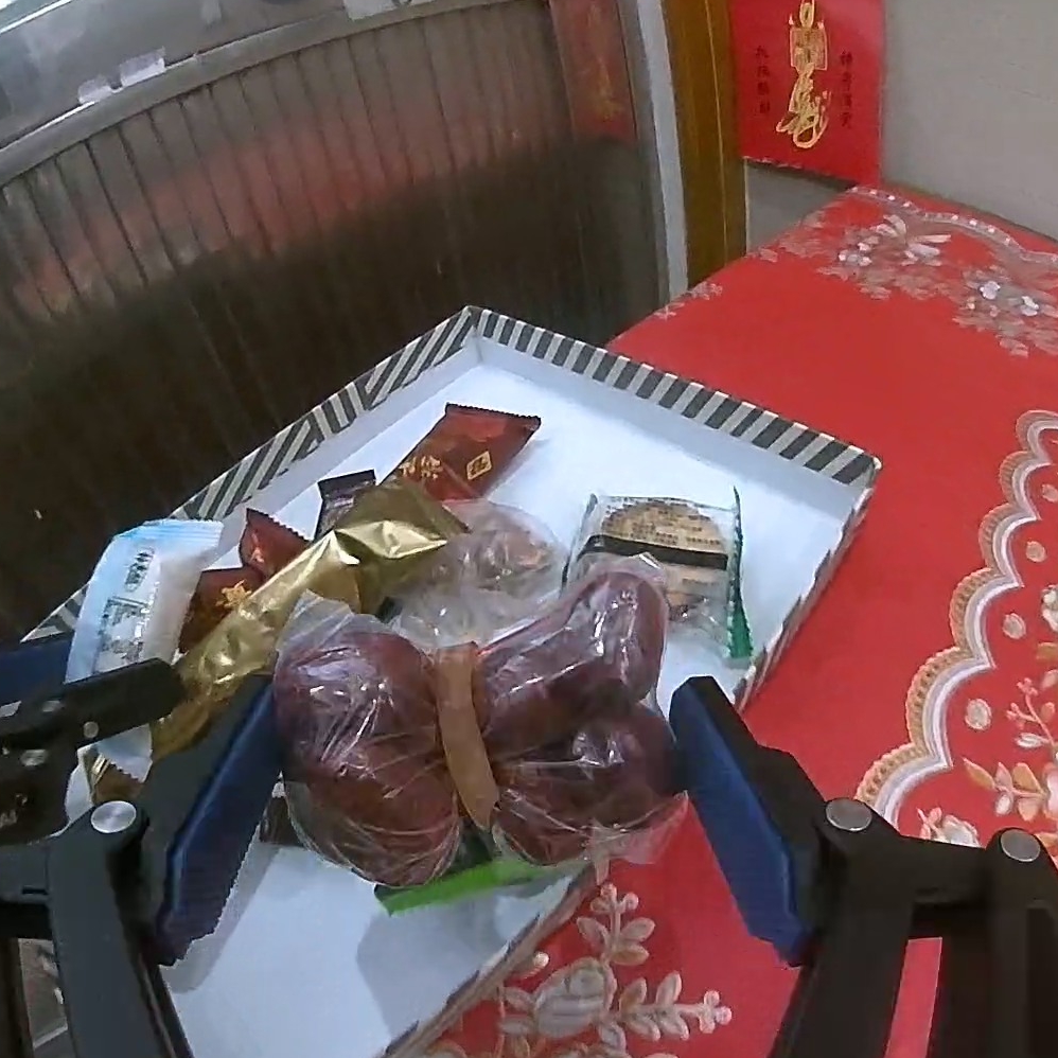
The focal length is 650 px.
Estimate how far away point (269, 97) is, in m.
0.356
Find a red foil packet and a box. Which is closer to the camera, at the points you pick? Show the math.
Red foil packet: at (468, 450), depth ~ 27.1 cm
Box: at (314, 990), depth ~ 15.4 cm
Comparison: 15.4 < 27.1
Answer: box
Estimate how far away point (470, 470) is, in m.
0.272
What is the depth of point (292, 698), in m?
0.100
